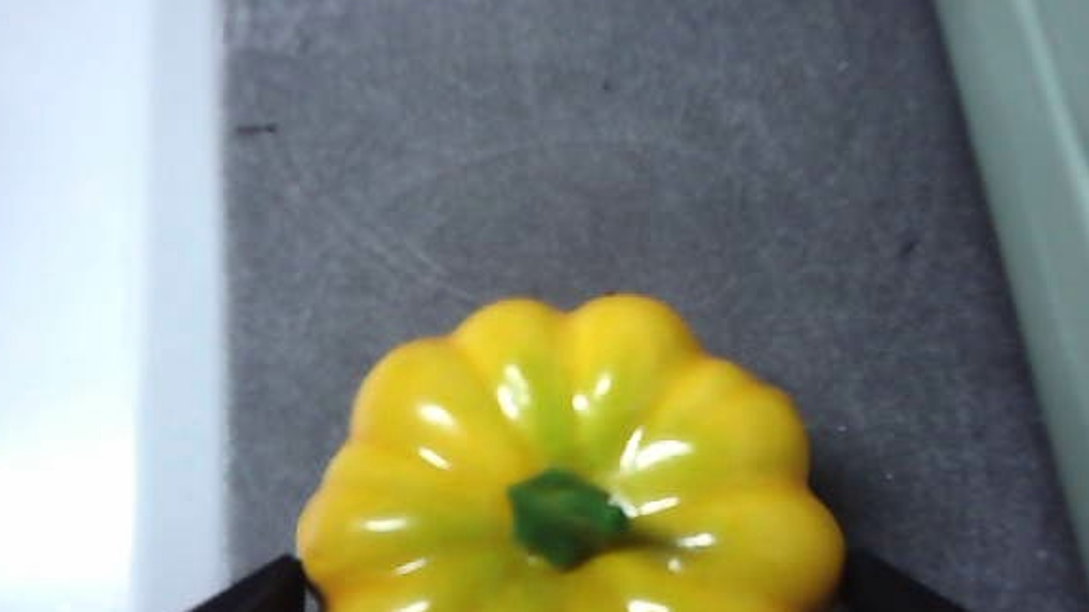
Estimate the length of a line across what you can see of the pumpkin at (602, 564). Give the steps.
True size ≈ 6.6 cm
Endpoints: (309, 576), (841, 556)
Apparent size = √((841 − 309)² + (576 − 556)²) = 532 px
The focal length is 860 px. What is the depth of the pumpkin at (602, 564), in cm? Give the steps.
Distance from the camera = focal length × true size / apparent size = 860 × 6.6 / 532 = 10.7 cm
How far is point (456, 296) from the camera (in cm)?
17.7
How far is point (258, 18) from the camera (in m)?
0.198
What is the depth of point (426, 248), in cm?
18.1
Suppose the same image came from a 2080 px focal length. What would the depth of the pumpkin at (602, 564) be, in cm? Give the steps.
Distance from the camera = focal length × true size / apparent size = 2080 × 6.6 / 532 = 25.8 cm
